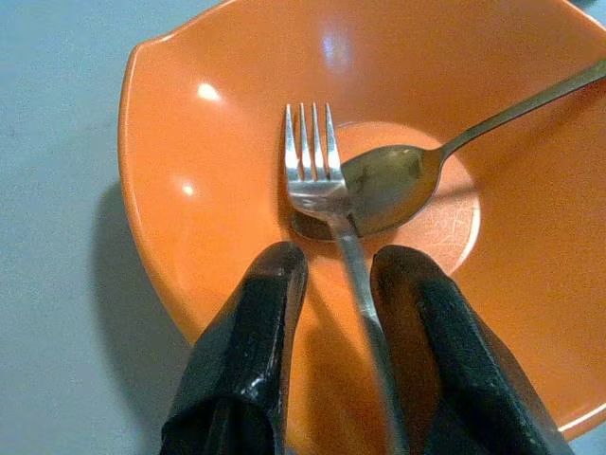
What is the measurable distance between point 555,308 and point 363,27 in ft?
0.440

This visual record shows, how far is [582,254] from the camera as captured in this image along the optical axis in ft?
0.440

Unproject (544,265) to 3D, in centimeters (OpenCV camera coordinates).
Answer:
(8.7, 1.4, 14.1)

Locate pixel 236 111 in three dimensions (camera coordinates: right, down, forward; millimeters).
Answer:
(-29, -48, 160)

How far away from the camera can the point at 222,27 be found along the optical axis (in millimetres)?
147

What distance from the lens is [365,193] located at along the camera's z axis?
0.513 feet

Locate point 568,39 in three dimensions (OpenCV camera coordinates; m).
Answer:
(0.103, -0.074, 0.151)

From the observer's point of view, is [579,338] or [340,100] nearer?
[579,338]

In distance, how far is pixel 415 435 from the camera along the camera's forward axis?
69 millimetres

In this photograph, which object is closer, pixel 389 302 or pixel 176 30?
pixel 389 302

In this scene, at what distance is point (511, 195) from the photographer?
0.536ft

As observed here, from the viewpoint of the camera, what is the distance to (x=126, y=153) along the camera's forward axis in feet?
0.387

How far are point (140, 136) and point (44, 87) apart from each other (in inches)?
4.99

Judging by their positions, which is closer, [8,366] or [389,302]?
[389,302]

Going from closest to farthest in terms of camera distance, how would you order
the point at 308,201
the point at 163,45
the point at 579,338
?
the point at 579,338 → the point at 163,45 → the point at 308,201

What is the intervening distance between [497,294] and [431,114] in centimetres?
8.6

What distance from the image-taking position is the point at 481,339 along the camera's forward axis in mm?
64

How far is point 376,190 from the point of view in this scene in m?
0.154

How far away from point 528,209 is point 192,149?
0.135m

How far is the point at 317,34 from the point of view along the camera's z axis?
164mm

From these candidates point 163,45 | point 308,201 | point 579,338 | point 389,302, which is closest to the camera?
point 389,302

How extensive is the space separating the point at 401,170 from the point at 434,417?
106mm

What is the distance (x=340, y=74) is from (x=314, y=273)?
9.0cm
